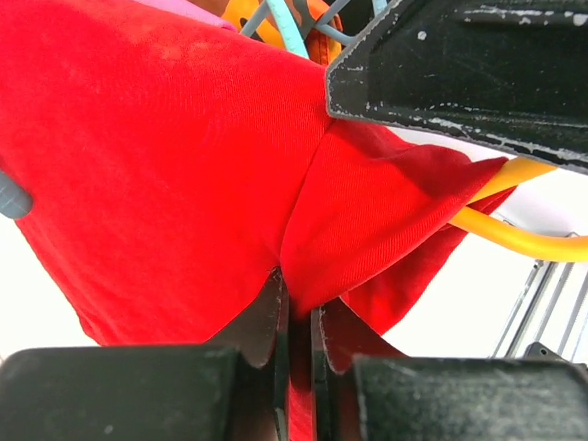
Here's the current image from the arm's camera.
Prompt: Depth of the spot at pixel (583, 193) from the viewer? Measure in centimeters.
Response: Somewhere near 56 cm.

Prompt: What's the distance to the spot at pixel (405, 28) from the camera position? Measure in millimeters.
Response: I'd estimate 77 mm.

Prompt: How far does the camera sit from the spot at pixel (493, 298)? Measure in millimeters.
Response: Depth: 523 mm.

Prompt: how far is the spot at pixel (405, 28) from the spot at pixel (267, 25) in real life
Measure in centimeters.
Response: About 26 cm apart.

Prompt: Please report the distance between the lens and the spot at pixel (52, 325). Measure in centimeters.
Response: Estimated at 44 cm.

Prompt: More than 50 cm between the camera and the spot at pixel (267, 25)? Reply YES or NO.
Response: NO

